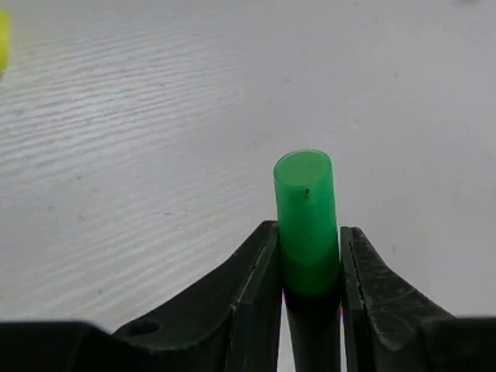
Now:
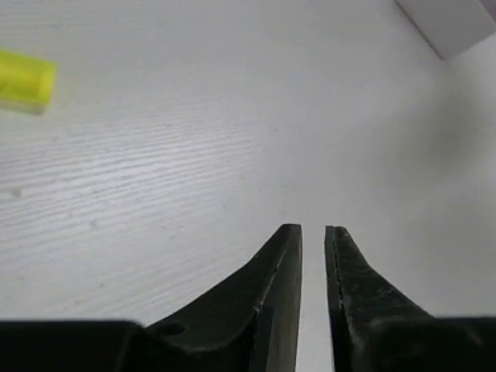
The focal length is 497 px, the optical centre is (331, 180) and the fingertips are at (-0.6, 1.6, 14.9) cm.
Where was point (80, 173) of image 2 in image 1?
[57, 155]
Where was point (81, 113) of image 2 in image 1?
[49, 75]
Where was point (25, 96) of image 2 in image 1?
out of view
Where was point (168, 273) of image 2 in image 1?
[177, 269]
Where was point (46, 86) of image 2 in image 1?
out of view
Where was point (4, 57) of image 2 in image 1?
out of view
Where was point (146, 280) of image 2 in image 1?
[151, 279]
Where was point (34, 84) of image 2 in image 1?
out of view
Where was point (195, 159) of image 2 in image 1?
[198, 124]
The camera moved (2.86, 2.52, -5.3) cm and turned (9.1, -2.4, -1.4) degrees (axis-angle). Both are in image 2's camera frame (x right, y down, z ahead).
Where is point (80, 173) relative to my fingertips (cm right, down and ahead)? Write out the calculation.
Same point in image 1: (57, 155)
Lens distortion: small
Corrected for the turn = (57, 155) rotated by (-9.1, 2.4, 1.4) degrees = (82, 228)
Shift in y = 228 − 173 = 55 px
Pixels from centre = 228 − 180 = 48 px
Depth = (focal length × move down − pixels from centre × move ahead) ÷ shift = (497 × 2.52 − 48 × (-5.3)) ÷ 55 = (1252.44 − (-254.4)) ÷ 55 = 1506.84 ÷ 55 = 27.4 cm
Right of the camera = (x − centre x) × depth ÷ focal length = (80 − 331) × 27.4 ÷ 497 = -13.8 cm
Down from the camera = (y − centre y) × depth ÷ focal length = (173 − 180) × 27.4 ÷ 497 = -0.4 cm
From the fingertips = (right, down, depth) − fingertips = (-13.8, -0.4, 27.4) − (-0.6, 1.6, 14.9) = (-13.2, -2.0, 12.5) cm
Is that point where the fingertips would close? no
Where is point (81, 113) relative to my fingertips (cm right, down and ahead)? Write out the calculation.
Same point in image 1: (49, 75)
Lens distortion: small
Corrected for the turn = (49, 75) rotated by (-9.1, 2.4, 1.4) degrees = (83, 151)
Shift in y = 151 − 113 = 38 px
Pixels from centre = 151 − 180 = -29 px
Depth = (focal length × move down − pixels from centre × move ahead) ÷ shift = (497 × 2.52 − (-29) × (-5.3)) ÷ 38 = (1252.44 − 153.7) ÷ 38 = 1098.74 ÷ 38 = 28.9 cm
Right of the camera ≈ -14.7 cm
Down from the camera ≈ -4.0 cm
From the fingertips = (right, down, depth) − fingertips = (-14.7, -4.0, 28.9) − (-0.6, 1.6, 14.9) = (-14.1, -5.6, 14.0) cm
Is that point where the fingertips would close? no
